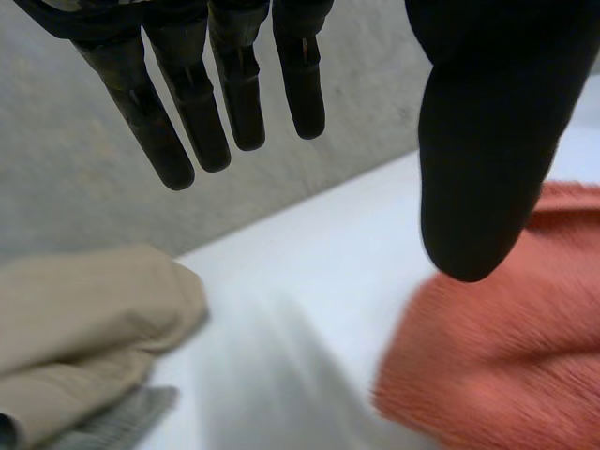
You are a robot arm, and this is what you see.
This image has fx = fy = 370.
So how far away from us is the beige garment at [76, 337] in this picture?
26.7cm
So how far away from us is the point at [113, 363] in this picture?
28.5cm
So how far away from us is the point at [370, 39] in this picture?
61.5cm
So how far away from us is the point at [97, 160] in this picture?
52.6cm
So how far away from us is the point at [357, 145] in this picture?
65.3cm
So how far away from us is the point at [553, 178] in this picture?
38.2cm
